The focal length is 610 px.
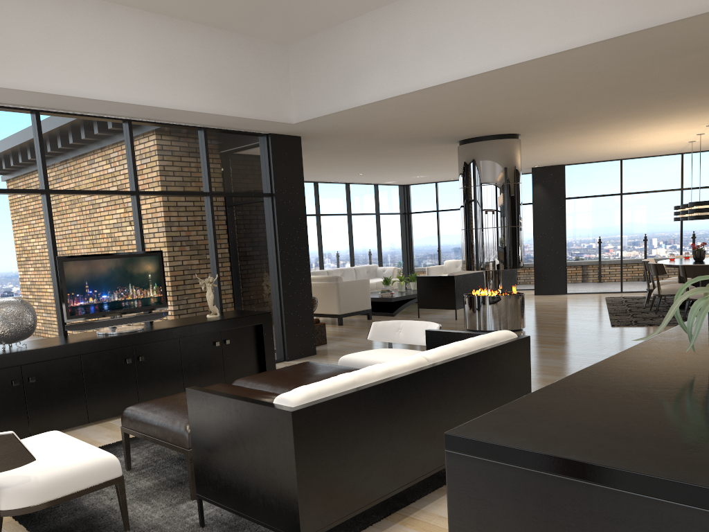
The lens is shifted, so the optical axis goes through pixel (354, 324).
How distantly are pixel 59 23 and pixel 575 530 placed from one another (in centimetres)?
552

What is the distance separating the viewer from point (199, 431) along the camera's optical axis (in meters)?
3.01

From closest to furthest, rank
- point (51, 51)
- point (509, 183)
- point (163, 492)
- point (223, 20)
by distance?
point (163, 492), point (51, 51), point (223, 20), point (509, 183)

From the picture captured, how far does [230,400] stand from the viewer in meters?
2.79

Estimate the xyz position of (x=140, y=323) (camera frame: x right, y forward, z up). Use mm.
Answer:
(-2177, 6229, 15)

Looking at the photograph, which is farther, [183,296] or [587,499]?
[183,296]

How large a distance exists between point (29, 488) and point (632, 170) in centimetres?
1256

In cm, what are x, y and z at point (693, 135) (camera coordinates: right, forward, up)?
(534, 962, 298)

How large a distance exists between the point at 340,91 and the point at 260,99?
34.2 inches

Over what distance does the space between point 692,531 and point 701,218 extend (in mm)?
9218

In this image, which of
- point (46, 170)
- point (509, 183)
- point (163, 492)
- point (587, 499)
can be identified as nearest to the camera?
point (587, 499)

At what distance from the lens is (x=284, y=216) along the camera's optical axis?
24.3 ft

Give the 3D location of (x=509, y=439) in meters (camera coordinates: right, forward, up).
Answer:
(0.27, 1.05, -0.20)

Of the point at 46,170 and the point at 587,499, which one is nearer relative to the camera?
the point at 587,499

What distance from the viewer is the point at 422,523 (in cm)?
307

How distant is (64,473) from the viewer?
9.63 feet

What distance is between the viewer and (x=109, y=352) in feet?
17.3

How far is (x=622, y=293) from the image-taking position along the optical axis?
12.7 m

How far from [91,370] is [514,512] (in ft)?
15.9

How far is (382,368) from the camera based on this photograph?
3.02 meters

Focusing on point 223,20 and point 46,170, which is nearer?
point 46,170

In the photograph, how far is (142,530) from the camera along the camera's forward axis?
3147 mm

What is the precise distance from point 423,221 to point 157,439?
12.5 metres
